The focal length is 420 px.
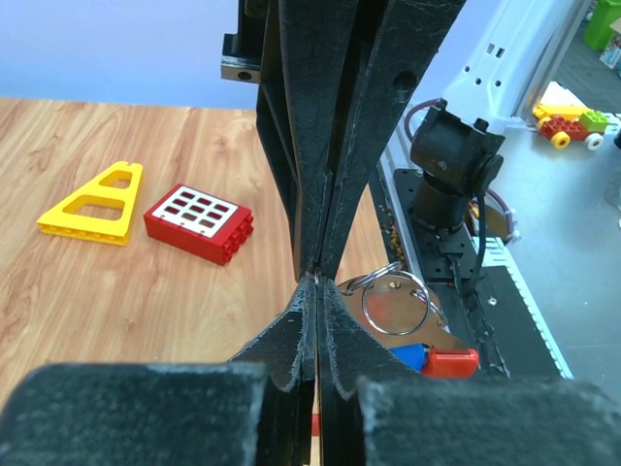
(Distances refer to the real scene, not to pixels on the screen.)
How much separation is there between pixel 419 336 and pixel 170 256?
1.129 feet

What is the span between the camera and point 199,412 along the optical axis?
32mm

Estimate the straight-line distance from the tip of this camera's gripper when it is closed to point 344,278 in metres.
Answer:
0.306

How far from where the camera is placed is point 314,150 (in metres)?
0.137

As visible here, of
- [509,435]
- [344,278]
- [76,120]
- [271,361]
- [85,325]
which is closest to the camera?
[509,435]

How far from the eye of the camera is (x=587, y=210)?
1.886ft

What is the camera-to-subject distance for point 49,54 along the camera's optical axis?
0.664 metres

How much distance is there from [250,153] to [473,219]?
316 mm

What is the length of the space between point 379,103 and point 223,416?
0.117m

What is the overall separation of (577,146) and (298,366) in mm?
796

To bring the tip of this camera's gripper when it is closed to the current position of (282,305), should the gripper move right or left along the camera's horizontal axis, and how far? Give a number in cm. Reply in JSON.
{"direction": "left", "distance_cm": 3.0}

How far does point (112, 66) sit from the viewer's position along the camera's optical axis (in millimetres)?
680

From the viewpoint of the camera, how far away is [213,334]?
0.389 meters

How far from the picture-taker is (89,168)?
544 millimetres

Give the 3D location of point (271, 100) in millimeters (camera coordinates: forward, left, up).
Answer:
(161, 15, 51)

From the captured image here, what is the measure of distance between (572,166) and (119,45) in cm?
74.0

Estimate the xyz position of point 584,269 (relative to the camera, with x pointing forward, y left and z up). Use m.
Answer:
(0.491, -0.330, -0.044)

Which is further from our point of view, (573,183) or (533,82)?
(533,82)

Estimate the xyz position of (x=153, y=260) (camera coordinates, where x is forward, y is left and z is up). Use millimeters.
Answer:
(445, 165, -29)

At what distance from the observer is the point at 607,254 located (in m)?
0.514

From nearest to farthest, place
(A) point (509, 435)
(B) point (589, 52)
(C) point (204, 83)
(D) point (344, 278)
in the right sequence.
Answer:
(A) point (509, 435), (D) point (344, 278), (C) point (204, 83), (B) point (589, 52)

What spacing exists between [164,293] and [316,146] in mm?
328

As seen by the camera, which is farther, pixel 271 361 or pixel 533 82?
pixel 533 82

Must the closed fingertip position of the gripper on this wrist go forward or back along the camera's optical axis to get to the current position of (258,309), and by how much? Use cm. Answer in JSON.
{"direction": "forward", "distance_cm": 26.4}

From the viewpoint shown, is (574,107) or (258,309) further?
(574,107)

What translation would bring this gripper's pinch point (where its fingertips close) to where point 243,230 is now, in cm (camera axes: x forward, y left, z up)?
(30.7, 7.5, 2.1)

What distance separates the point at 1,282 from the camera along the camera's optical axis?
1.341 feet
